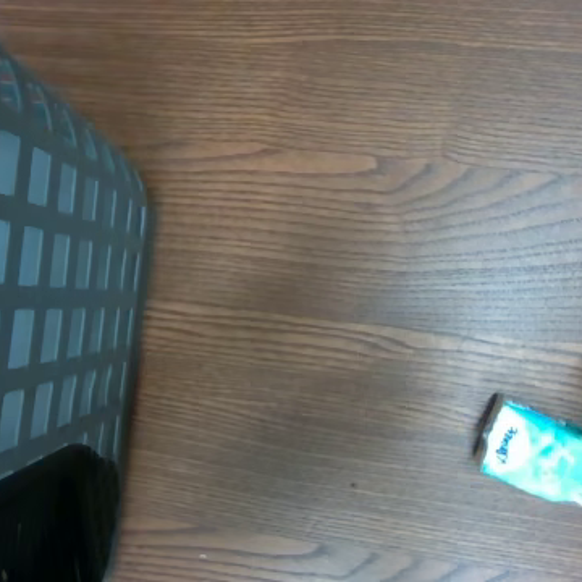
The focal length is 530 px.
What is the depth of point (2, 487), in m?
0.07
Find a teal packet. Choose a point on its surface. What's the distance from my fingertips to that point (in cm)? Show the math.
Where the fingertips would meet: at (351, 478), depth ≈ 9.5 cm
Teal packet: at (542, 455), depth ≈ 34.3 cm
Forward = object depth - fingertip depth = 34.3 - 9.5 = 24.8 cm
Right of the fingertips ≈ 12.3 cm
Down from the fingertips ≈ 7.3 cm
Straight-line distance = √(forward² + right² + down²) = √(24.8² + 12.3² + 7.3²) = 28.6 cm
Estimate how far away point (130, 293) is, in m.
0.36
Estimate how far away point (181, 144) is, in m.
0.40
